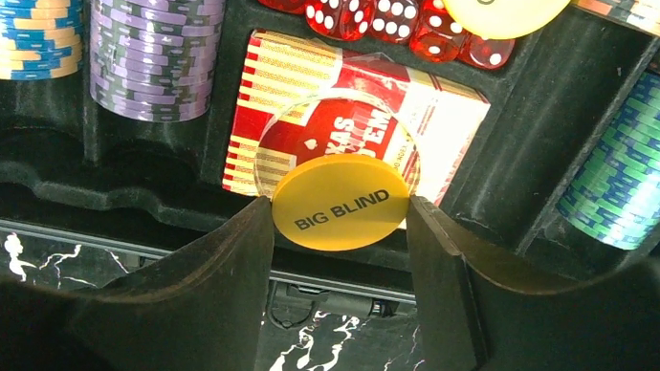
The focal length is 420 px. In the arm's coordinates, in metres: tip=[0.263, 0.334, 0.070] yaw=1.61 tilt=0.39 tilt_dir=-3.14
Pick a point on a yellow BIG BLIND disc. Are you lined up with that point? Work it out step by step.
Yellow BIG BLIND disc: at (341, 194)
Spot straight below the gripper: (325, 199)
Gap right in the image ≈ 0.006 m
Gap up in the image ≈ 0.008 m
Image right, in the arm's axes = (cos(yaw), sin(yaw)) = (cos(1.61), sin(1.61)) = (-0.039, 0.999)
Image up, in the arm's axes = (-sin(yaw), cos(yaw)) = (-0.999, -0.039)
Move = gap right × image right + gap up × image up = 0.006 × (-0.039, 0.999) + 0.008 × (-0.999, -0.039) = (-0.008, 0.006) m
Target = tip + move = (0.263, 0.334) + (-0.008, 0.006) = (0.255, 0.340) m
Distance to move = √((-0.008)² + 0.006²) = 0.010 m
Lined up (within 0.02 m)? 0.010 < 0.02, so yes
